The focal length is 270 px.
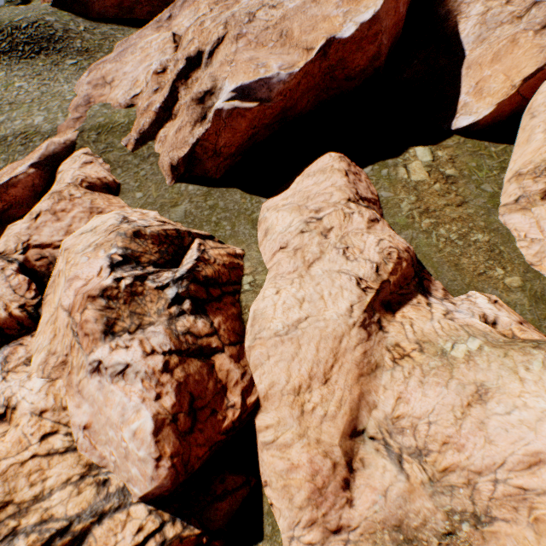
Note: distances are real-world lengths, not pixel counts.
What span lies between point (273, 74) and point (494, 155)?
2029cm

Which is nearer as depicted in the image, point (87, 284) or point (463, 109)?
point (87, 284)

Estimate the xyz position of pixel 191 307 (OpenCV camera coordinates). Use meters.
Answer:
(-4.34, 1.84, 14.53)

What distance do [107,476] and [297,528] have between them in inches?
357

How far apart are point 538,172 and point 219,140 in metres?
24.1

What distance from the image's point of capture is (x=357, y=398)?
13.7 metres

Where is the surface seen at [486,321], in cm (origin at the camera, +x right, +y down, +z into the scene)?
(1203, 271, 1537)

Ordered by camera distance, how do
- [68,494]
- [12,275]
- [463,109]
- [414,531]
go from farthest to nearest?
[463,109] > [12,275] > [68,494] > [414,531]

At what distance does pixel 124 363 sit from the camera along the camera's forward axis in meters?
12.9

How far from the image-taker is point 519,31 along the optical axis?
2380 cm

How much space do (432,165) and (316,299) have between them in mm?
17744

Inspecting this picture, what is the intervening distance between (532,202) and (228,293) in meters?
22.2

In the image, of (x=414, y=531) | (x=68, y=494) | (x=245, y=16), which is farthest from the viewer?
(x=245, y=16)

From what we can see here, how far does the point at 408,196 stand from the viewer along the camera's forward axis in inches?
887

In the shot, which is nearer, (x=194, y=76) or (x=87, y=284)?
(x=87, y=284)

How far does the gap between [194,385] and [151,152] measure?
2454 cm

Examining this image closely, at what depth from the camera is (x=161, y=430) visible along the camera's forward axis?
37.0 feet

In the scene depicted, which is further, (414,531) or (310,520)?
(310,520)

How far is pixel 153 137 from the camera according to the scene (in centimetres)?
2852

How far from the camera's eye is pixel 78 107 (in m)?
31.8

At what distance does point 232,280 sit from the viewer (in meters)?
17.9

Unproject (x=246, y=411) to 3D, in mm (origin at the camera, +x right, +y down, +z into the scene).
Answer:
(-1390, 7169, 14117)

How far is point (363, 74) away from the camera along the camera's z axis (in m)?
28.5
